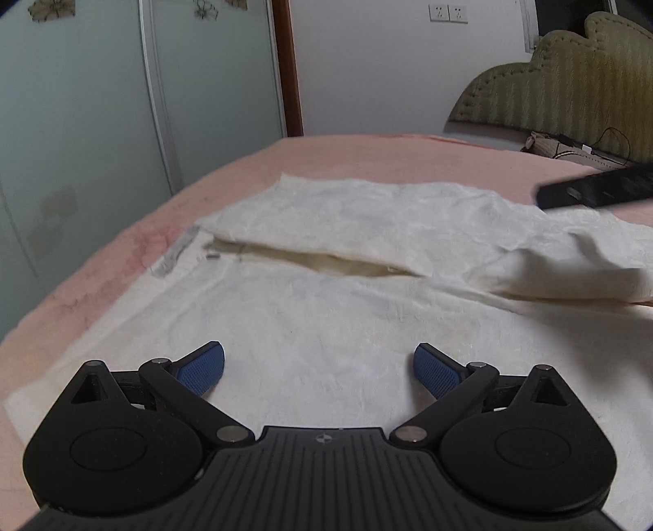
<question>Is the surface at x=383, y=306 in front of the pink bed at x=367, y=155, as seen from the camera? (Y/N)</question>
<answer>Y</answer>
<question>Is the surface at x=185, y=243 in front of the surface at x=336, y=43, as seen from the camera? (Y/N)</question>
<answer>Y</answer>
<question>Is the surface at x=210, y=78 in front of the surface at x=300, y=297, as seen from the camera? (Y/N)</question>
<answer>N</answer>
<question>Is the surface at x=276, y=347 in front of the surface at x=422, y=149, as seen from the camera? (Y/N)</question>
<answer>Y</answer>
